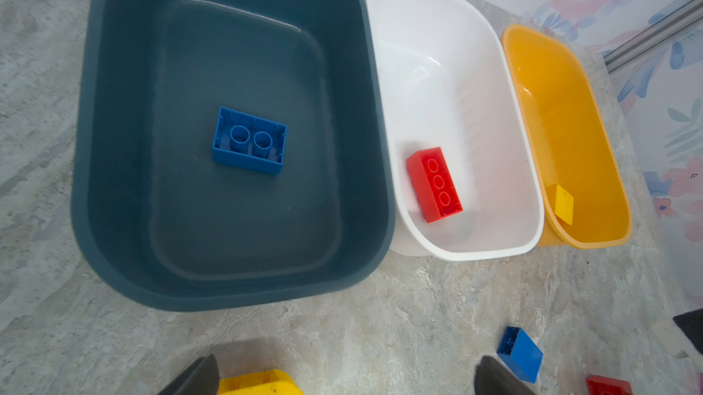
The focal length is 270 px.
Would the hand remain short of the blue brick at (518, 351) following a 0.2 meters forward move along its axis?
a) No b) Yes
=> a
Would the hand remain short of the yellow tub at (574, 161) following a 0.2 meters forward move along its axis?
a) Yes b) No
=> a
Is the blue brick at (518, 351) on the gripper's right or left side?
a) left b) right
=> b
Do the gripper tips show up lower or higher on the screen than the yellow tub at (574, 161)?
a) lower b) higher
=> a
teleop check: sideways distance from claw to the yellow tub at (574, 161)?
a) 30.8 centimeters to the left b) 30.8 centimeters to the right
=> b
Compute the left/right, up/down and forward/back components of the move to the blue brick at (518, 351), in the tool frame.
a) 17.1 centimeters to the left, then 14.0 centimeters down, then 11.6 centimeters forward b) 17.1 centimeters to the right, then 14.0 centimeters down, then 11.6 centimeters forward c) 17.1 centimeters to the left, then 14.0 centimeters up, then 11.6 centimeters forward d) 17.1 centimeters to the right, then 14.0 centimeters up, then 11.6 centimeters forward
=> b
